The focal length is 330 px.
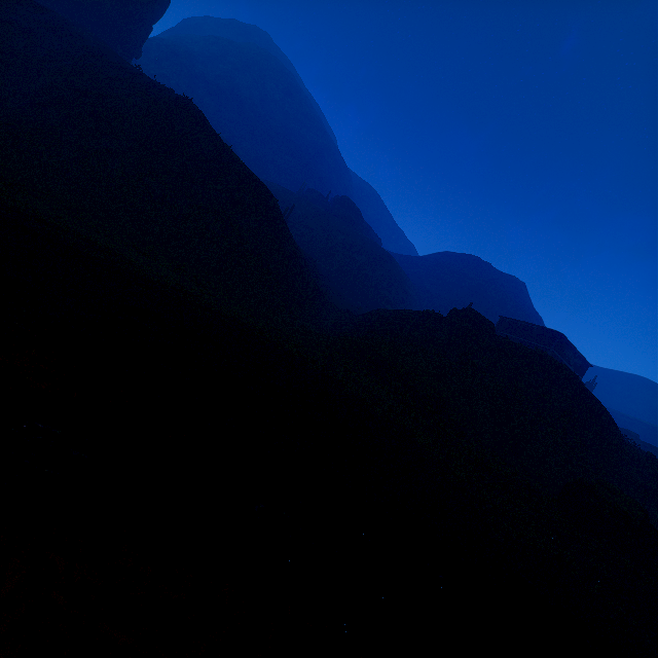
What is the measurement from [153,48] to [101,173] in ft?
264

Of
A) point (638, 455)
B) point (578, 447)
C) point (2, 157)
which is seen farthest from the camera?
point (638, 455)

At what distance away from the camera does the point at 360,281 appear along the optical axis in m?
57.8

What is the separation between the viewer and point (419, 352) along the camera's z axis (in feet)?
80.1

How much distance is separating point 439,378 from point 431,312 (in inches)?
499

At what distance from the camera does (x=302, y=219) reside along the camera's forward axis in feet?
199

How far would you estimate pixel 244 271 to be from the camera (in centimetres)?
2467

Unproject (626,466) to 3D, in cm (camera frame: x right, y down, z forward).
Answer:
(1975, 911, 2183)

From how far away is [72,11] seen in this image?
38.7 meters

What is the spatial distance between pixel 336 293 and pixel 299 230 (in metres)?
18.3

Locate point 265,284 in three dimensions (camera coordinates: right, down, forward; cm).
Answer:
(-501, -354, 2608)

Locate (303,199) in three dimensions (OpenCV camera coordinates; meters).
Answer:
(-4.93, -25.25, 64.38)

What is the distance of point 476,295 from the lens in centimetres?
7675

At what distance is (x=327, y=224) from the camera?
2419 inches

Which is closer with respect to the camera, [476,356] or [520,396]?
[520,396]

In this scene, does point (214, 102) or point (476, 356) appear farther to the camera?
point (214, 102)

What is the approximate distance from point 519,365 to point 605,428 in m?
6.43

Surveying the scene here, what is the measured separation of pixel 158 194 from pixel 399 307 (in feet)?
153

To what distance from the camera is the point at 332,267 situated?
55.8m

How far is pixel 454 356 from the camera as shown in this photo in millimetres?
24562

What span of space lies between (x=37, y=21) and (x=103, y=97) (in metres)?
12.5

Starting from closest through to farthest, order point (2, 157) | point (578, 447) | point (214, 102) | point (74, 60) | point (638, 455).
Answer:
point (2, 157)
point (578, 447)
point (638, 455)
point (74, 60)
point (214, 102)
